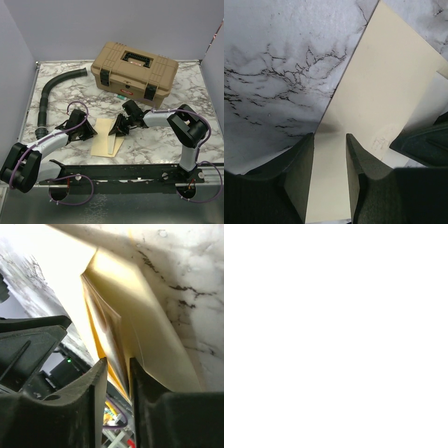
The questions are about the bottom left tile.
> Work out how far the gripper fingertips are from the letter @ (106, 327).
0.044 m.
